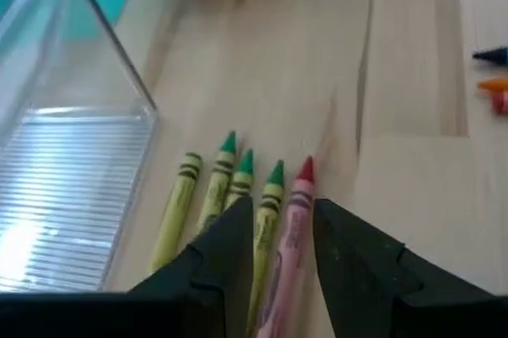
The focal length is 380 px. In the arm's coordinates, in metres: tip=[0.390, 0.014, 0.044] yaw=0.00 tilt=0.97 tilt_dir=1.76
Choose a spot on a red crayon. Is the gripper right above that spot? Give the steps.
Red crayon: at (276, 307)
Spot straight below the gripper: (310, 266)
Offset right in the picture ≈ -0.013 m
Offset up in the picture ≈ -0.016 m
Picture right, in the arm's axes = (cos(yaw), sin(yaw)) = (cos(0.00), sin(0.00)) = (1.000, 0.000)
Picture up, in the arm's axes = (-sin(yaw), cos(yaw)) = (0.000, 1.000)
Move = offset right × picture right + offset up × picture up = -0.013 × (1.000, 0.000) + (-0.016) × (0.000, 1.000) = (-0.013, -0.016) m
Target = tip + move = (0.390, 0.014) + (-0.013, -0.016) = (0.377, -0.002) m
Length of the move = √((-0.013)² + (-0.016)²) = 0.021 m
Lined up (within 0.02 m)? 0.021 ≥ 0.02, so no
